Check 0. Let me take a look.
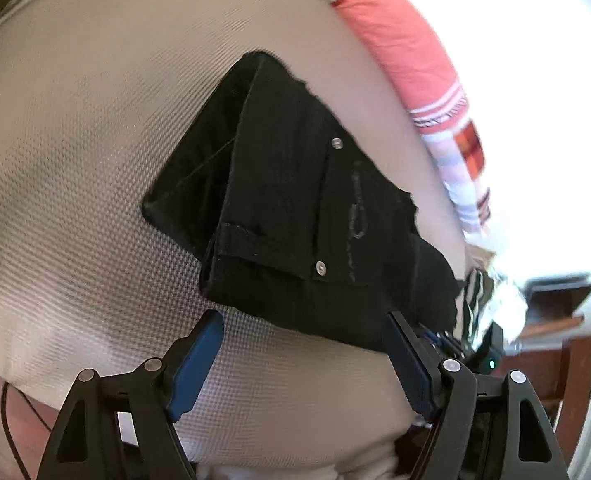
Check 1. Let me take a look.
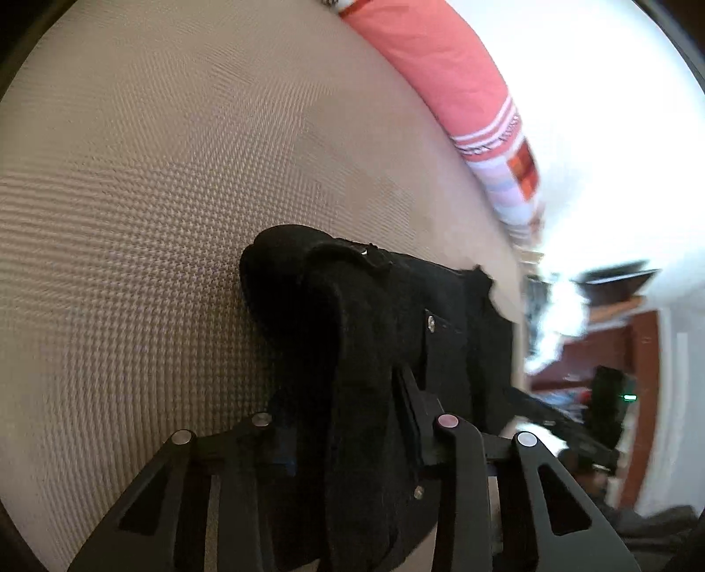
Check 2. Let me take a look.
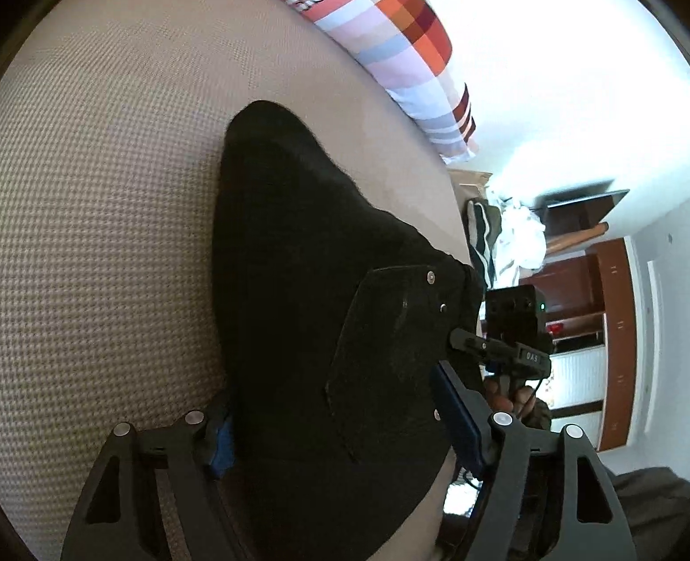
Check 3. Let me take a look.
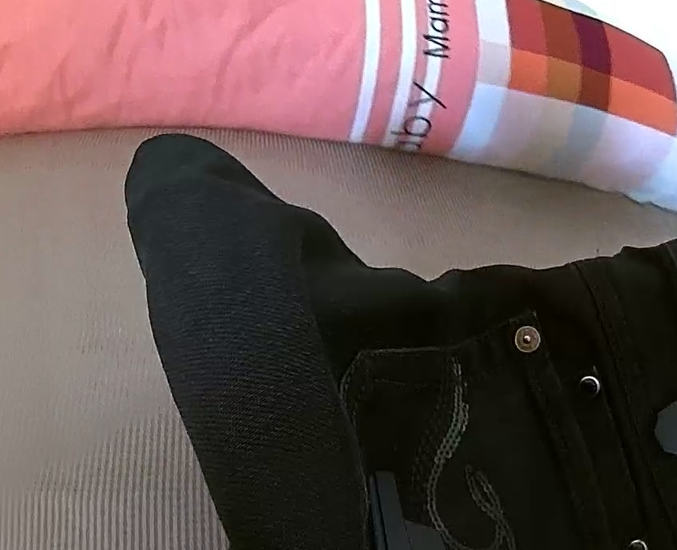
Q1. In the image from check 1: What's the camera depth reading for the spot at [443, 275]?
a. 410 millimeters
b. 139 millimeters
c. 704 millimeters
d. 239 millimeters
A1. d.

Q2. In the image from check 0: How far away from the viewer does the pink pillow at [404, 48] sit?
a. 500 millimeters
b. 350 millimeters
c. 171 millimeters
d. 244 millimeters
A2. b.

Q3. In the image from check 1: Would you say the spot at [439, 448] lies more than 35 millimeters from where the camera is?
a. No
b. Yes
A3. b.

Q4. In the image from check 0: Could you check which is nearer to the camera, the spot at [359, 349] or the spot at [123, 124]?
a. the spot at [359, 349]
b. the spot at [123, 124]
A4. b.

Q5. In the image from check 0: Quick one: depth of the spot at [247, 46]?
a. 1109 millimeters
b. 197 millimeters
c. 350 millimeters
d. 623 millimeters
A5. b.

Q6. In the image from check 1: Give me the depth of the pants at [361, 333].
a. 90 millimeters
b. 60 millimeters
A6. a.

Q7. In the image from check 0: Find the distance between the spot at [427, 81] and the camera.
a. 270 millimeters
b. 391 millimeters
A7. b.

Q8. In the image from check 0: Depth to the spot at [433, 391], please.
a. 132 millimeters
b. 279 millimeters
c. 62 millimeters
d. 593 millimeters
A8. c.

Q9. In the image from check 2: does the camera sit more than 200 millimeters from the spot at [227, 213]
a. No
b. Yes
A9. a.

